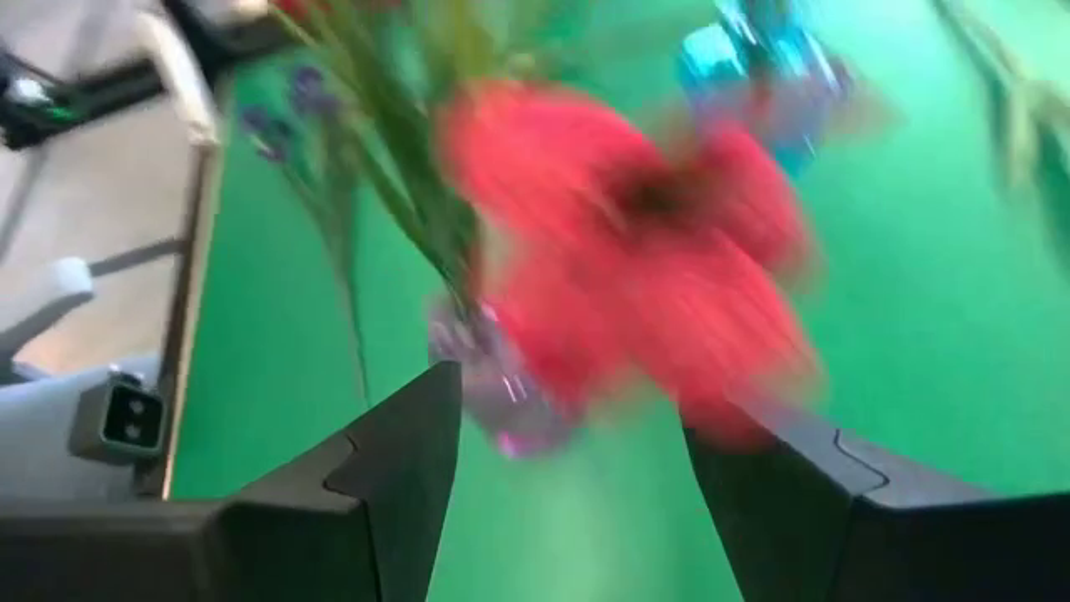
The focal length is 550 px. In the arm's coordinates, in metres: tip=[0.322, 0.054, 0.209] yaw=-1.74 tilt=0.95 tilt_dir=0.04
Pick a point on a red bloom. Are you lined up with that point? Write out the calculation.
Red bloom: at (666, 290)
Going straight down, the gripper lands at: (662, 540)
Offset right in the image ≈ 0.019 m
Offset up in the image ≈ -0.002 m
Image right, in the arm's axes = (cos(yaw), sin(yaw)) = (cos(-1.74), sin(-1.74)) = (-0.168, -0.986)
Image up, in the arm's axes = (-sin(yaw), cos(yaw)) = (0.986, -0.168)
Move = offset right × image right + offset up × image up = 0.019 × (-0.168, -0.986) + (-0.002) × (0.986, -0.168) = (-0.005, -0.018) m
Target = tip + move = (0.322, 0.054) + (-0.005, -0.018) = (0.317, 0.036) m
Length of the move = √((-0.005)² + (-0.018)²) = 0.019 m
Lined up (within 0.02 m)? 0.019 < 0.02, so yes
